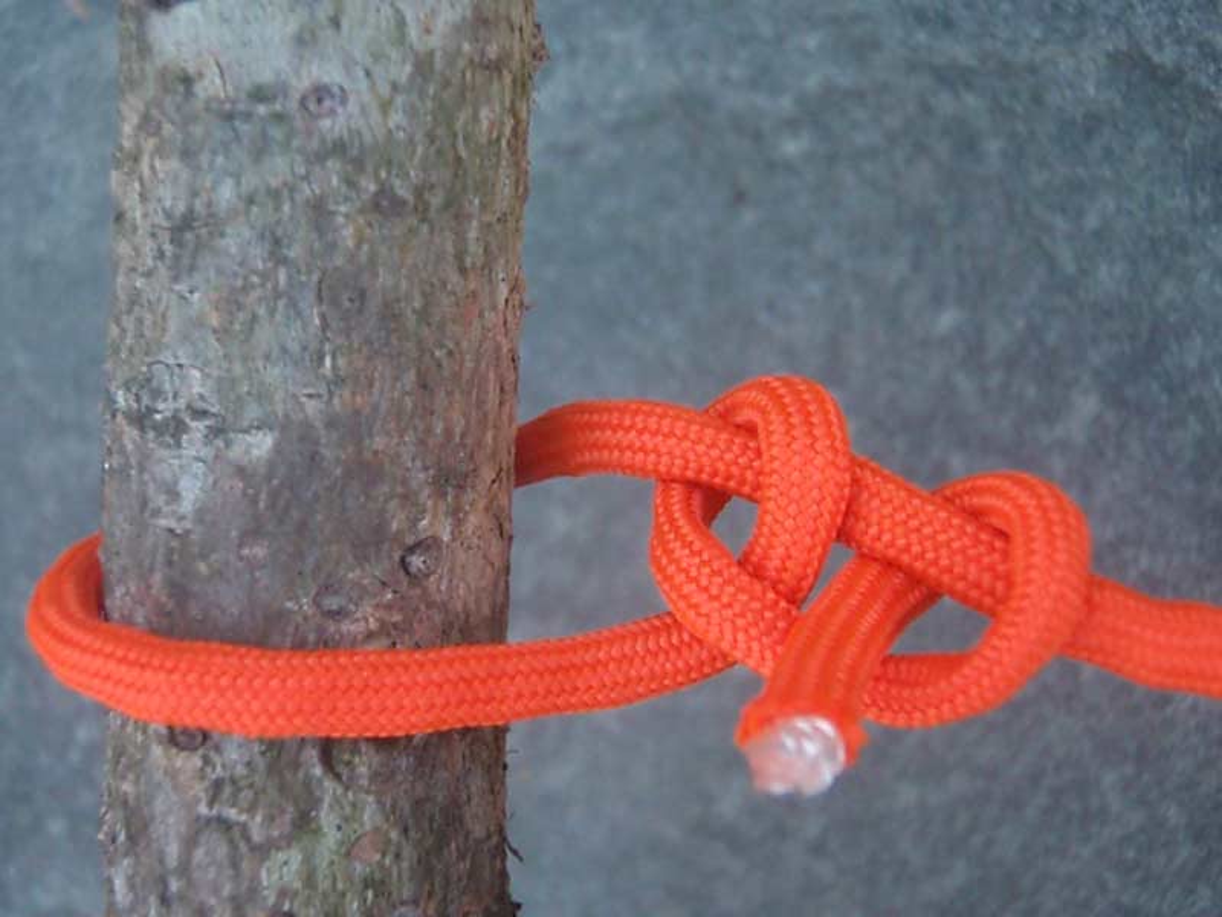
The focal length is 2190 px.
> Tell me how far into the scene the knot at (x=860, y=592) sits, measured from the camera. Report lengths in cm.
Around 12.8 cm.
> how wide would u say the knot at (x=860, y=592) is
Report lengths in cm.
Around 1.9 cm.
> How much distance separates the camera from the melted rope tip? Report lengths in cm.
Around 11.1 cm.
